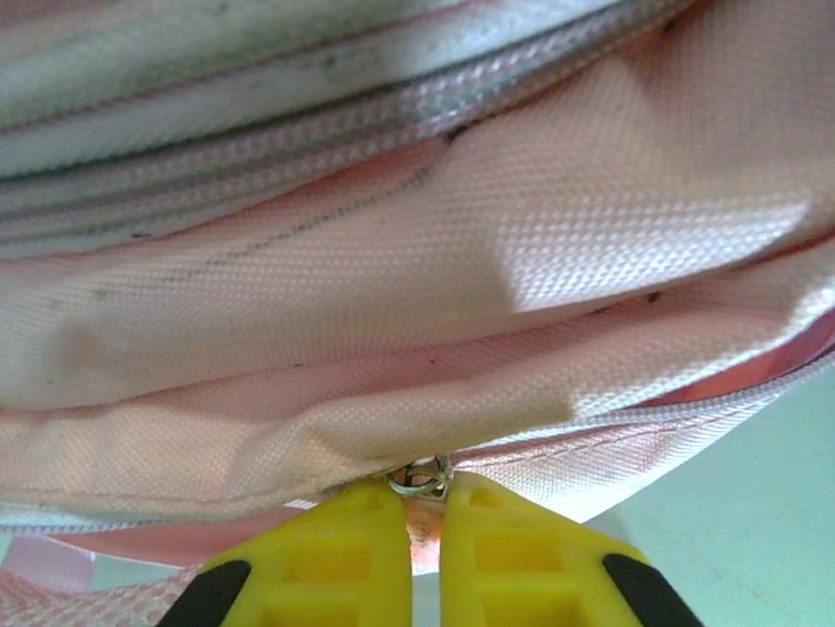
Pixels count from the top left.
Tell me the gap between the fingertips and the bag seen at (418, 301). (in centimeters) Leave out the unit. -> 4.3
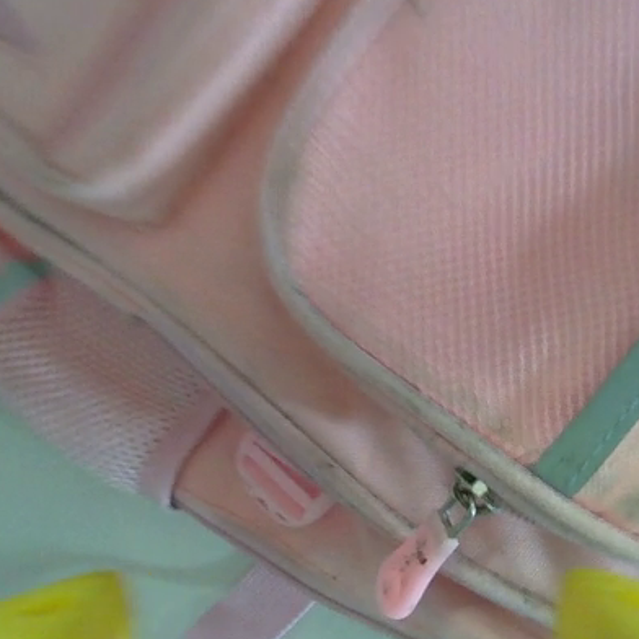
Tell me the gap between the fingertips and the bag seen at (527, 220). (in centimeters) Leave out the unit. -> 8.3
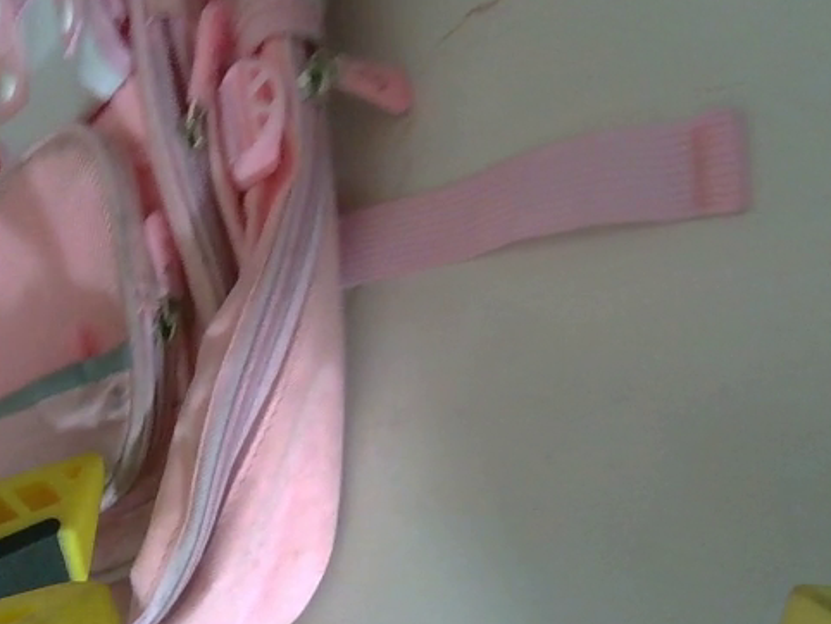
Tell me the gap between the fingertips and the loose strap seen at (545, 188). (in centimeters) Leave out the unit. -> 14.1
